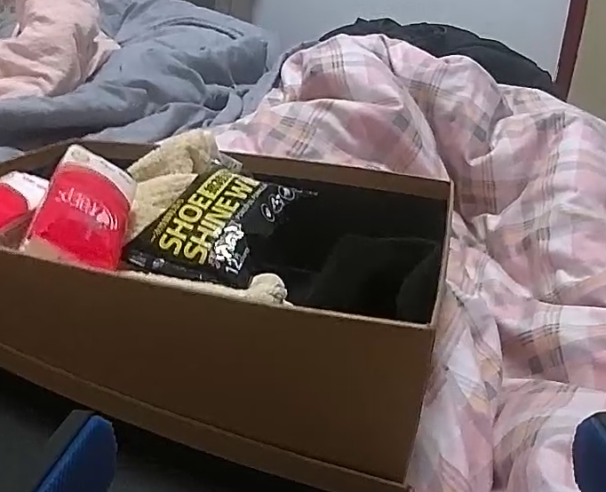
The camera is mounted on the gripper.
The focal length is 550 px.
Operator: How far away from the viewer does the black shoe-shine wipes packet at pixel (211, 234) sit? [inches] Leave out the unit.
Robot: 12.2
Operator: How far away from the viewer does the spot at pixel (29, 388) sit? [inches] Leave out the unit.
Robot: 9.4
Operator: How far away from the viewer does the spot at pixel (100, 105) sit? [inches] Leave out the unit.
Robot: 21.2
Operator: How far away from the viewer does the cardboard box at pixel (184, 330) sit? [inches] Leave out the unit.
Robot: 7.3
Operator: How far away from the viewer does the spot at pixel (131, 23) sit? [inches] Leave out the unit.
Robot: 39.9
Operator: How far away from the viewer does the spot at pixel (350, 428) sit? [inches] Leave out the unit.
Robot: 7.2
